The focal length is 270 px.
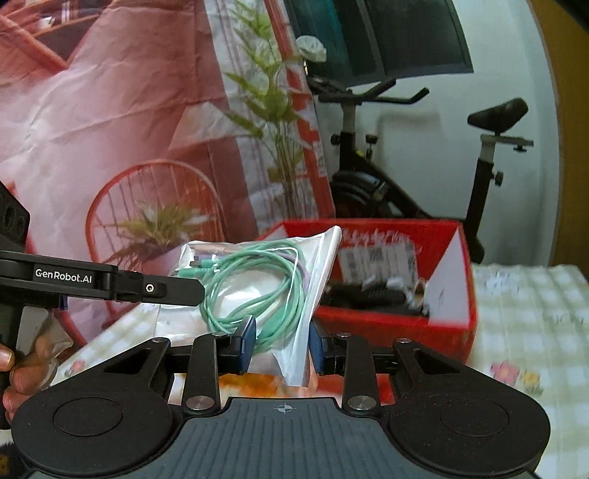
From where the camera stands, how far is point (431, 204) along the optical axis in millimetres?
1169

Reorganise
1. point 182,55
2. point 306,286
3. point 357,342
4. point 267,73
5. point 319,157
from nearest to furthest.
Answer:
point 357,342, point 306,286, point 182,55, point 267,73, point 319,157

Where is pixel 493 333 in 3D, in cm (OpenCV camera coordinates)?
(29.4, 10.5, 28.6)

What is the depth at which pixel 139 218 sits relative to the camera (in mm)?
647

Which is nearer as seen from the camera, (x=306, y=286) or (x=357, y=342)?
(x=357, y=342)

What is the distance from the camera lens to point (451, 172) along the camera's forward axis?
3.394ft

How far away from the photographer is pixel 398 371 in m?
0.08

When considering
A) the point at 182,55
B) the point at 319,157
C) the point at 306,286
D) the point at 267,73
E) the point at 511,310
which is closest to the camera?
the point at 306,286

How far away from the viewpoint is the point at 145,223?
2.167 ft

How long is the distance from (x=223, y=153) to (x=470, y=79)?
3.541 ft

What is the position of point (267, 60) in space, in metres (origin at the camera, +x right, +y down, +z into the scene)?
(-0.051, -0.705, 0.802)

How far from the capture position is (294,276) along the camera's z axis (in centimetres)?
15.2

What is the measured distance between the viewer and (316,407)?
57mm

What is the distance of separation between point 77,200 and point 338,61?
5.020 feet

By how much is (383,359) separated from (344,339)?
16 mm

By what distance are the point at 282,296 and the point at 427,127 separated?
1264mm

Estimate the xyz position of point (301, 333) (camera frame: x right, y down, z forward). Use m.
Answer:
(0.010, 0.038, 0.135)

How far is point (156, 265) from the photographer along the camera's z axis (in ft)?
2.31

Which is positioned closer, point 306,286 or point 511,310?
point 306,286

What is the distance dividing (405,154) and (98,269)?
1354 mm

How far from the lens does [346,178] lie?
114.1 cm

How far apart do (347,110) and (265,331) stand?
3.668ft

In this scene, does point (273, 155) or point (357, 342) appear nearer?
point (357, 342)
